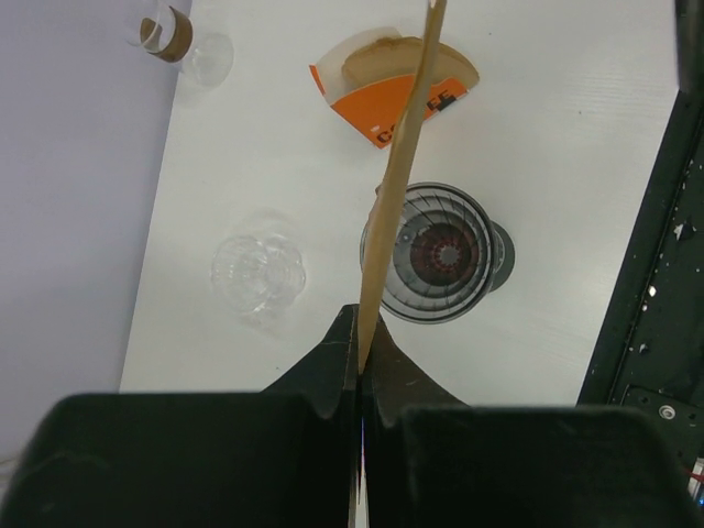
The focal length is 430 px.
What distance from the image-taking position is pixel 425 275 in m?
0.37

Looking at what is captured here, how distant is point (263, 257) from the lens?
0.64m

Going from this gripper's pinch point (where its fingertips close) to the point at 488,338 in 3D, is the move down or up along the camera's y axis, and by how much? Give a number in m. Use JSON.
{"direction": "down", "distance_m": 0.067}

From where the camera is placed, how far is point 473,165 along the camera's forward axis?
508mm

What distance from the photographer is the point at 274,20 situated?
0.64 metres

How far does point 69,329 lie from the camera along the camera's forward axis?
0.69 meters

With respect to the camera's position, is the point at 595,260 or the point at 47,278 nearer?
the point at 595,260

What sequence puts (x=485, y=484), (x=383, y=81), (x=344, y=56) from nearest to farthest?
(x=485, y=484) → (x=383, y=81) → (x=344, y=56)

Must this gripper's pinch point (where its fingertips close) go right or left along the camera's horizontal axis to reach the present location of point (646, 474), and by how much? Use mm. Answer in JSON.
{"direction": "right", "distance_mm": 19}

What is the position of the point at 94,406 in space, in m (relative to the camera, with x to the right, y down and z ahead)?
(-0.021, 0.011, 0.034)

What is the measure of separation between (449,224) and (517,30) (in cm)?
28.7

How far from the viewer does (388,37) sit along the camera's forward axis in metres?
0.46

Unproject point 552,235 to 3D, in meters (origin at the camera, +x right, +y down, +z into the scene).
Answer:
(0.215, -0.032, 0.472)

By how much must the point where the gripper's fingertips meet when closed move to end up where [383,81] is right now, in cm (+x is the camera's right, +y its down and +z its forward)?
(2.5, -20.4, 28.4)

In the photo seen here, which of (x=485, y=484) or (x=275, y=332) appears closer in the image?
(x=485, y=484)

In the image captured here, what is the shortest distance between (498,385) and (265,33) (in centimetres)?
59.2

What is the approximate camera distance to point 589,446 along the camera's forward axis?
0.03m

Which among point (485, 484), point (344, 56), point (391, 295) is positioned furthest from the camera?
point (344, 56)

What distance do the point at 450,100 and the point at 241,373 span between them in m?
0.49

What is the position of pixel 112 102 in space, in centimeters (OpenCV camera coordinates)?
(-37.4, -24.7, 65.0)

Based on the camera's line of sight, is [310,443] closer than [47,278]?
Yes

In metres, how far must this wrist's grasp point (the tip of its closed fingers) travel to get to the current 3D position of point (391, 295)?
0.20

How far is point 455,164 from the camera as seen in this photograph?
517 mm

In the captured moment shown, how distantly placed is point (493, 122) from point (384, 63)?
144 mm

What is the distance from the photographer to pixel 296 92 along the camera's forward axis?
0.62 meters

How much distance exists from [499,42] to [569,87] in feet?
0.32

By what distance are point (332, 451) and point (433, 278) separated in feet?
1.08
